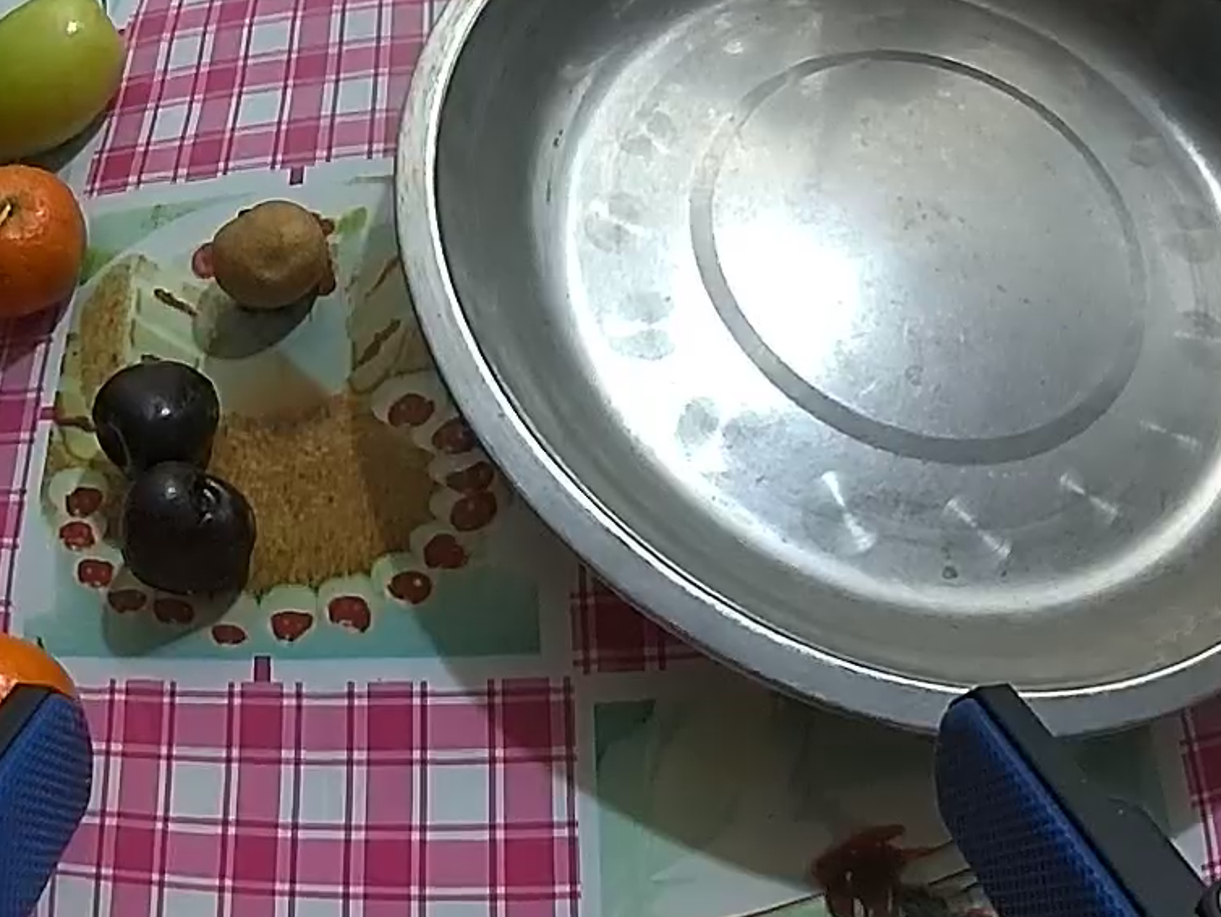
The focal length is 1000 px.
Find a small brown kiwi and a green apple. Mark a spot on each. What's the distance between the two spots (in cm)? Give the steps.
Small brown kiwi: at (274, 255), depth ≈ 20.8 cm
Green apple: at (49, 65), depth ≈ 22.7 cm
Difference across the image ≈ 8.9 cm
Depth difference = 22.7 − 20.8 = 1.9 cm
Straight-line distance = √(difference across the image² + depth difference²) = √(8.9² + 1.9²) = 9.1 cm
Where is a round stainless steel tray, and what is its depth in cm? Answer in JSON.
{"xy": [886, 255], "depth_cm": 21.6}
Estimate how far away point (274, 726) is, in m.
0.186
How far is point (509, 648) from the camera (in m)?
0.188
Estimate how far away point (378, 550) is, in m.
0.199
